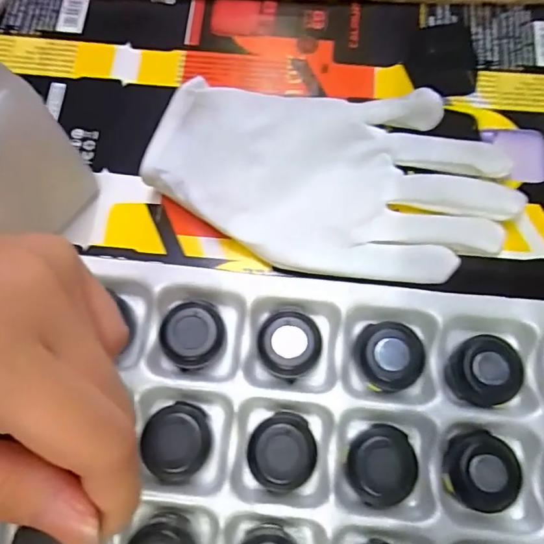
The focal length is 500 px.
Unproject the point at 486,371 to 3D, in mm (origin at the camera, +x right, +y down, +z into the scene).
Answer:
(90, 42, 210)

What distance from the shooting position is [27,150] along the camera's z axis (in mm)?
203

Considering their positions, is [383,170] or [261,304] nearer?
[261,304]

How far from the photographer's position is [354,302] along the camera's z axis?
0.726 feet

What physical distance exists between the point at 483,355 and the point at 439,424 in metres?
0.035

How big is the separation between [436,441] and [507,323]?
0.060 metres

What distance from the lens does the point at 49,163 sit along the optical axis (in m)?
0.216

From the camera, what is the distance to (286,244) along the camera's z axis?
235 mm

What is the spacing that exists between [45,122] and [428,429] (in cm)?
20.2

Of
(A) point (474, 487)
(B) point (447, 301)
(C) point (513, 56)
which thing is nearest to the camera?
(A) point (474, 487)

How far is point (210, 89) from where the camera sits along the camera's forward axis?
241mm

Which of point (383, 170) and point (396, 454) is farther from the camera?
point (383, 170)

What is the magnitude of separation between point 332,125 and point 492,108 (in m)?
0.089

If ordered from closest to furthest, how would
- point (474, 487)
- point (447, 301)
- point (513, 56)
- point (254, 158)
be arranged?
point (474, 487)
point (447, 301)
point (254, 158)
point (513, 56)

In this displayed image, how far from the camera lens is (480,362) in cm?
21.1

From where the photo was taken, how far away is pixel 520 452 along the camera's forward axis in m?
0.208

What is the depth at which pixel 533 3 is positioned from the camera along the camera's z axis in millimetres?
284

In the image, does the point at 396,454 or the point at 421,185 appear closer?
the point at 396,454

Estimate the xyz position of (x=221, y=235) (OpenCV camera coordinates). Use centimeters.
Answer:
(-2.5, -1.8, 24.7)

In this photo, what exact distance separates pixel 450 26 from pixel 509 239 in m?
0.133

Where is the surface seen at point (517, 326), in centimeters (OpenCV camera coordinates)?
(10.6, 2.4, 21.7)

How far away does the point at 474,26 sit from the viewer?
284 millimetres

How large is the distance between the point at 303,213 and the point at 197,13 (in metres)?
0.146
